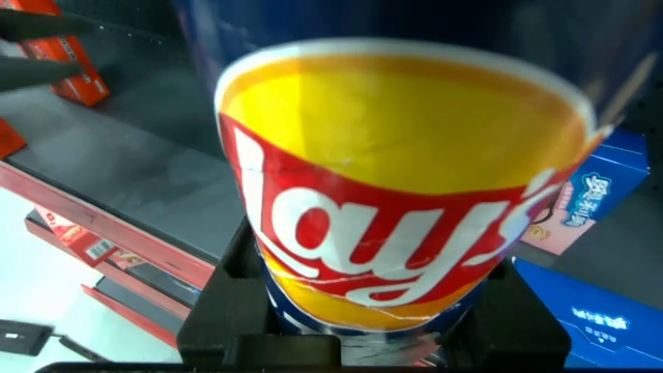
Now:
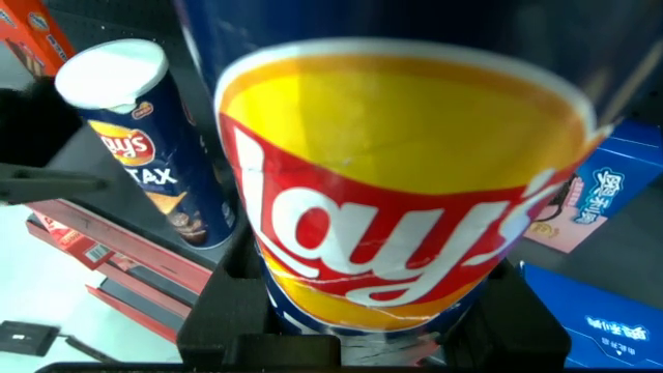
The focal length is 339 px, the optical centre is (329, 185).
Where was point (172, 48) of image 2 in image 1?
[177, 50]
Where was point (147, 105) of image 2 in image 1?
moved
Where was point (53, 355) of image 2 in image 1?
[46, 355]
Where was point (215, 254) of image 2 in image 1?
[220, 251]
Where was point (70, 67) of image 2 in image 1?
moved
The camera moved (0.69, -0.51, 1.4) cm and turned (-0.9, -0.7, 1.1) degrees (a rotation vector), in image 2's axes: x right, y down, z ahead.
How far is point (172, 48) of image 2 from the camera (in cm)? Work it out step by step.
Match in image 1: (177, 50)
Lens distortion: small
Without the rotation = (177, 50) rotated by (0.9, 0.7, -1.1) degrees = (178, 47)
Disparity in x = 178 - 172 = 6 px, too small to triangulate
Estimated depth ~ 52.9 cm
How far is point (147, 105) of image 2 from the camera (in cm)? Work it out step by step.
Match in image 1: it moved, so can't triangulate
Estimated depth ~ 20.2 cm
